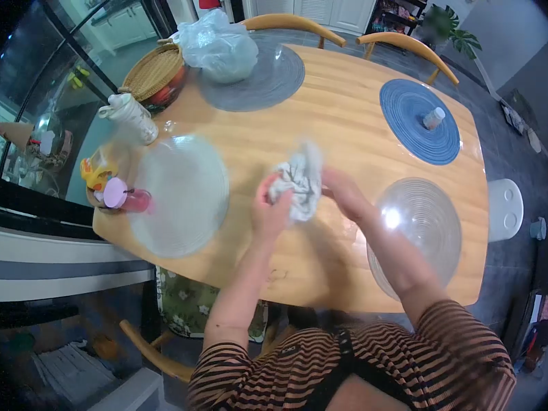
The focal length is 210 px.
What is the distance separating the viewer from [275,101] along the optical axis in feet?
1.824

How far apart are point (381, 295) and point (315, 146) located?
386 mm

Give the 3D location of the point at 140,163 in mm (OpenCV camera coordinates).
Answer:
(-408, -126, 542)

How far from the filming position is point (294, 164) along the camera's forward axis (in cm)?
37.6

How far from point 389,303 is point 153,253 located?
635mm

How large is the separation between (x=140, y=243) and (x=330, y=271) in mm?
527

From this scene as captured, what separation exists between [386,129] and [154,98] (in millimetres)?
730

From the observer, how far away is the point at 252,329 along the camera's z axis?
0.751 m

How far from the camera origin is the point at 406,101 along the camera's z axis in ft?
1.825

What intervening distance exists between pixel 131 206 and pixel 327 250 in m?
0.560

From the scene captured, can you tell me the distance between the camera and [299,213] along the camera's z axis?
381 millimetres

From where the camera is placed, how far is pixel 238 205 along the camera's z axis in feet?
1.665

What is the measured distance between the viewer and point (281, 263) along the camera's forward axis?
0.490 m

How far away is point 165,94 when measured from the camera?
53.8cm

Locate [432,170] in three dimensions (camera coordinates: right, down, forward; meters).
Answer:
(0.471, -0.108, 0.496)

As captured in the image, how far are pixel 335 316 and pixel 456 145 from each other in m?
0.691

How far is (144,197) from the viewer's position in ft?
1.697

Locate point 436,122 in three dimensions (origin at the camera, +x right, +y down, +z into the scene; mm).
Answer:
(514, -266, 488)
